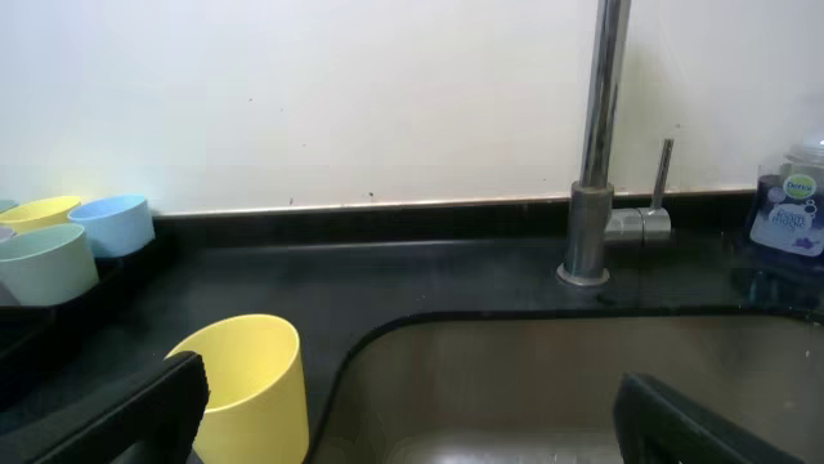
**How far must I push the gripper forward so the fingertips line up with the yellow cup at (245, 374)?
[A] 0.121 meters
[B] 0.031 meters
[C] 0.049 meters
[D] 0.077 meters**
A

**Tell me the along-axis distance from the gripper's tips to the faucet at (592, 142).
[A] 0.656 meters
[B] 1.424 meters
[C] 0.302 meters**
C

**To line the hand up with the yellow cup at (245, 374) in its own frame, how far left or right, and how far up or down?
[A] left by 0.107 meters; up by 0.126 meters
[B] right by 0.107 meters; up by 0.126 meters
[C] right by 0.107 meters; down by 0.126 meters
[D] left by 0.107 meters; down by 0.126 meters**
D

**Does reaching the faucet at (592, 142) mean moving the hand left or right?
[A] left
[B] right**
B

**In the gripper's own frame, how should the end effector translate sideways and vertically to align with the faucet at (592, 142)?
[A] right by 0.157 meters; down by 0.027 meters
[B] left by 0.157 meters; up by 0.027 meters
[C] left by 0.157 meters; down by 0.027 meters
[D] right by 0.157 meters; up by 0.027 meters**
A

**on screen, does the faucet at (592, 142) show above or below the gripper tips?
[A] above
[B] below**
A

